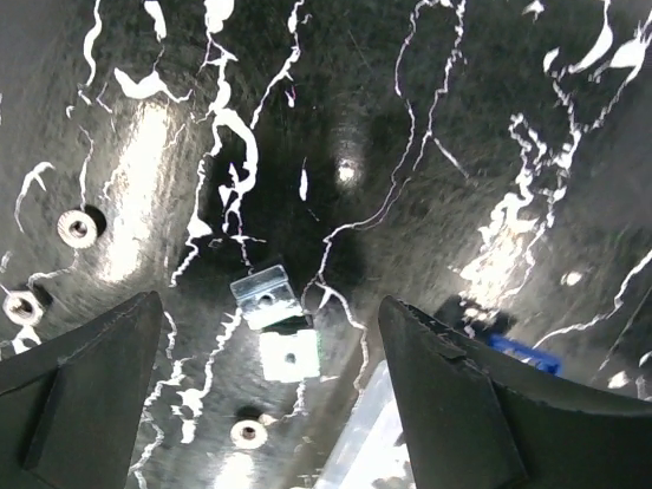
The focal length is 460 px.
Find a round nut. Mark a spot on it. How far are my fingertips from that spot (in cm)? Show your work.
Where the fingertips would meet: at (269, 311), depth: about 14.9 cm
Round nut: at (78, 229), depth: about 16.1 cm
Forward = object depth - fingertip depth = 16.1 - 14.9 = 1.2 cm
Right of the fingertips: about -6.7 cm
Down from the fingertips: about -2.7 cm
Straight-line distance = sqrt(forward^2 + right^2 + down^2) = sqrt(1.2^2 + (-6.7)^2 + (-2.7)^2) = 7.3 cm
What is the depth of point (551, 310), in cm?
16.7
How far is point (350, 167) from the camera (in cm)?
15.3
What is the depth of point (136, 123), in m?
0.151
